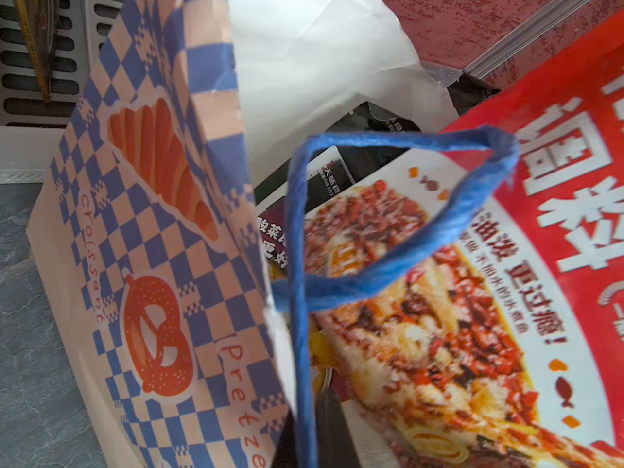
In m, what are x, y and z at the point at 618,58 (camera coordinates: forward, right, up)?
(0.116, 0.112, 0.060)

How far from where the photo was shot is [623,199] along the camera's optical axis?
0.12 metres

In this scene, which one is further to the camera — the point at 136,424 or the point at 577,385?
the point at 136,424

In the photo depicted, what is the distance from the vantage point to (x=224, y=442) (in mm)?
123

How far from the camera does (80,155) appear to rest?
0.476 feet

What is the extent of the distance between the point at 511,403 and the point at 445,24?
683 mm

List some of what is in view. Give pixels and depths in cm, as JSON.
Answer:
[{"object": "large orange-red condiment packet", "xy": [609, 233], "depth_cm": 11.8}]

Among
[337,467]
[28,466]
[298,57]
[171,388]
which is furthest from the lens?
[28,466]

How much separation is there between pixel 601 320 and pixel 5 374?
1.255 ft

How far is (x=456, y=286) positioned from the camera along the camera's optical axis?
0.15m

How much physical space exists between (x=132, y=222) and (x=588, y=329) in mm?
180

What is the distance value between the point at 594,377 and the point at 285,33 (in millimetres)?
189

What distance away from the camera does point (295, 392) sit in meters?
0.07

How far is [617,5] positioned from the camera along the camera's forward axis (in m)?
0.57

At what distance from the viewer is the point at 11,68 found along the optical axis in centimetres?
30.4

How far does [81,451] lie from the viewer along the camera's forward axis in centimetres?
27.5

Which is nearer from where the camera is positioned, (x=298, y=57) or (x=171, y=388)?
(x=171, y=388)

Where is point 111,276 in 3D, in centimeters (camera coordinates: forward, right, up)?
(15.1, -9.1, -1.8)
